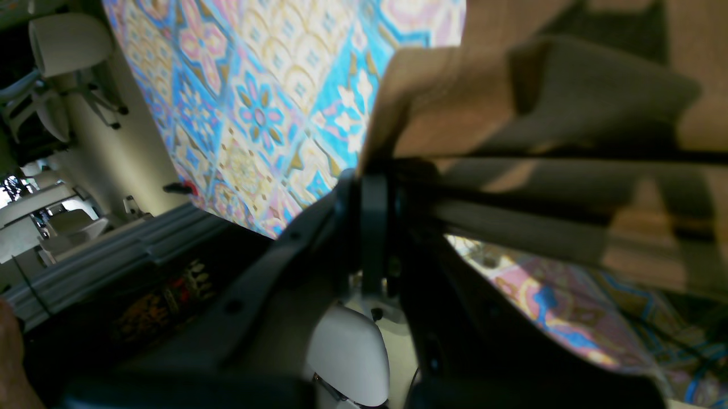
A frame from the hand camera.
<question>What is the direct line distance between pixel 292,37 and pixel 130,101, in cm? Number only.</question>
<answer>234</answer>
<question>What is the direct line distance between pixel 200,199 and pixel 109,65, in cm? Number only.</question>
<answer>220</answer>
<question>What is the direct line distance between pixel 71,40 and pixel 127,158, in cm? Number only.</question>
<answer>83</answer>
